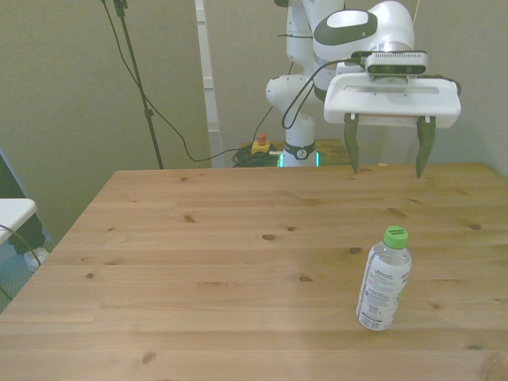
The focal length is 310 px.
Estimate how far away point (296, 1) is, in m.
0.847
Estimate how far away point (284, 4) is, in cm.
85.9
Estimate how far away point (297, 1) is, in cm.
84.7
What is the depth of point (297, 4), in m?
0.860
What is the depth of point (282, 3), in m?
0.855
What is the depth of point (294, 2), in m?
0.851
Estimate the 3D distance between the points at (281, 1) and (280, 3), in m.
0.009
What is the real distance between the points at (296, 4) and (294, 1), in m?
0.015
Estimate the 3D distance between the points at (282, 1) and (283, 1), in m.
0.006
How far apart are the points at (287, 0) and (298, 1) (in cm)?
3.1
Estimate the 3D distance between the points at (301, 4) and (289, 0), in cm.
4.0
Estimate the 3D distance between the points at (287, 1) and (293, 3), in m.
0.020
